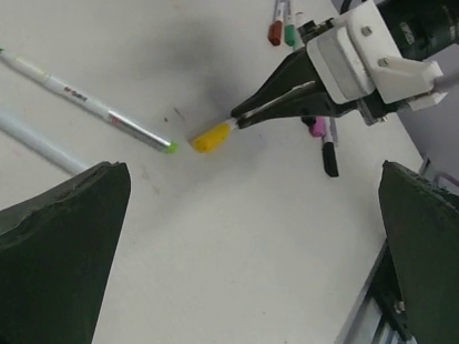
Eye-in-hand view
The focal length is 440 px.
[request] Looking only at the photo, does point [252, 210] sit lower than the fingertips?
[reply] yes
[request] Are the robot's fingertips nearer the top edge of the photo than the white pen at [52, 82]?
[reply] no
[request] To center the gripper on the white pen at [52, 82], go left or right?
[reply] left
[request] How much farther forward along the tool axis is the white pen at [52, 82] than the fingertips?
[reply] 10.7 centimetres
